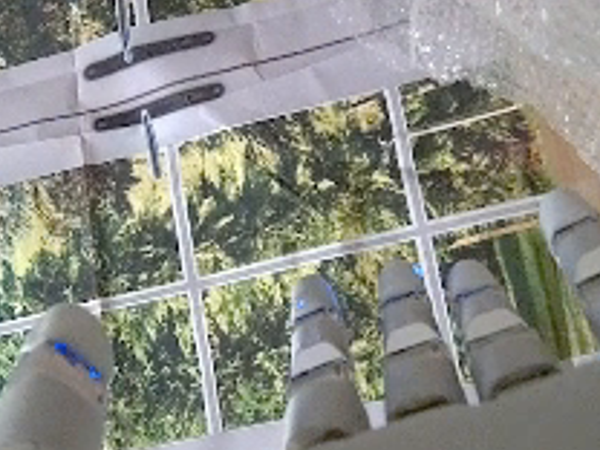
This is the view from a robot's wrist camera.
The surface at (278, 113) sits 21 in from the camera.
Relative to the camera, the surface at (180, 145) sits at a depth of 22 in.
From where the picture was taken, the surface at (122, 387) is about 21 in away.
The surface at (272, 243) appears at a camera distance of 21 in.
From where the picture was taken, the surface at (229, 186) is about 21 in away.
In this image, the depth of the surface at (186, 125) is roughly 22 in.
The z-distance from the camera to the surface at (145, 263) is 22 in.
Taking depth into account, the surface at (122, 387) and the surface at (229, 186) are 7 in apart.
